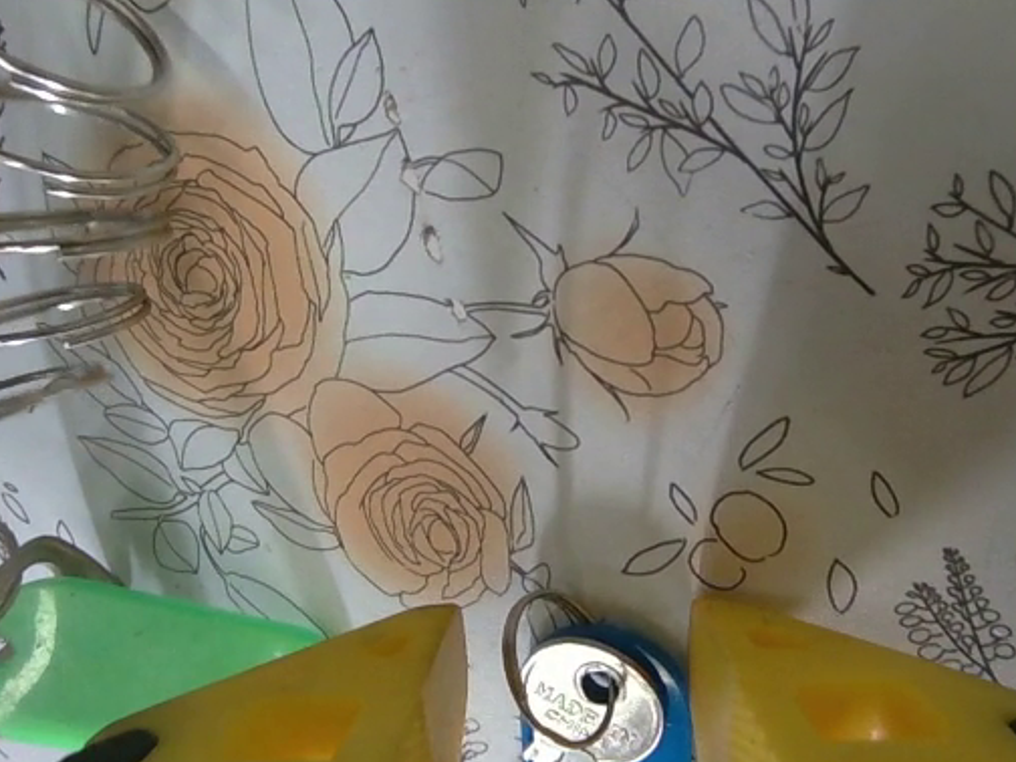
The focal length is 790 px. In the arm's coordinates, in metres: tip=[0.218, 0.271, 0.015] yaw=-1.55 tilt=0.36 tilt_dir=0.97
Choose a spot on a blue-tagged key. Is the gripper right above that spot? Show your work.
Blue-tagged key: at (587, 706)
Where the gripper would land: (583, 629)
Error right in the picture ~ 0.001 m
Error up in the picture ~ -0.011 m
Picture right, in the arm's axes = (cos(yaw), sin(yaw)) = (cos(-1.55), sin(-1.55)) = (0.021, -1.000)
Picture up, in the arm's axes = (-sin(yaw), cos(yaw)) = (1.000, 0.021)
Move = error right * picture right + error up * picture up = 0.001 * (0.021, -1.000) + (-0.011) * (1.000, 0.021) = (-0.011, -0.001) m
Goal = tip + move = (0.218, 0.271) + (-0.011, -0.001) = (0.207, 0.270) m
Distance to move = sqrt((-0.011)**2 + (-0.001)**2) = 0.011 m
Lined up (within 0.02 m)? 0.011 < 0.02, so yes
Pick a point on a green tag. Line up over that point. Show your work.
Green tag: at (109, 658)
Where the gripper would land: (583, 629)
Error right in the picture ~ -0.061 m
Error up in the picture ~ -0.007 m
Picture right, in the arm's axes = (cos(yaw), sin(yaw)) = (cos(-1.55), sin(-1.55)) = (0.021, -1.000)
Picture up, in the arm's axes = (-sin(yaw), cos(yaw)) = (1.000, 0.021)
Move = error right * picture right + error up * picture up = -0.061 * (0.021, -1.000) + (-0.007) * (1.000, 0.021) = (-0.008, 0.061) m
Goal = tip + move = (0.218, 0.271) + (-0.008, 0.061) = (0.210, 0.332) m
Distance to move = sqrt((-0.008)**2 + 0.061**2) = 0.062 m
Lined up before the move (within 0.02 m)? 0.062 >= 0.02, so no
